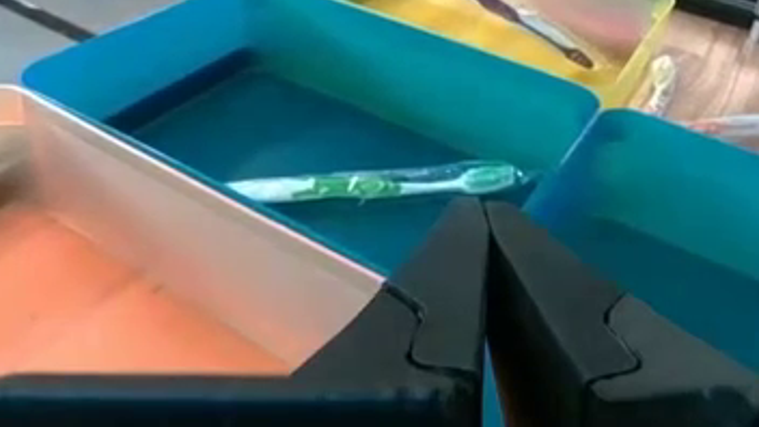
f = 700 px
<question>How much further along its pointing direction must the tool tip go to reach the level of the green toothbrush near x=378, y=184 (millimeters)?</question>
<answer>259 mm</answer>
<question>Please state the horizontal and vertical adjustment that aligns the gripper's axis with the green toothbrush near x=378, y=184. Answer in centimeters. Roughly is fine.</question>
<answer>3 cm left and 11 cm down</answer>
